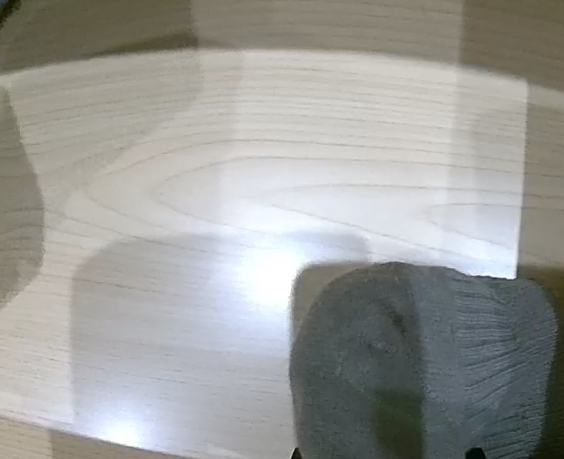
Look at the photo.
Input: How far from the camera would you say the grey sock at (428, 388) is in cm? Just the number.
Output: 8.9
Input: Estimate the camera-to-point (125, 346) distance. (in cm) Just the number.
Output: 16.9
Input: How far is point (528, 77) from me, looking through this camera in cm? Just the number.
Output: 16.1
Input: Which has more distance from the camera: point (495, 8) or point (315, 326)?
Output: point (495, 8)
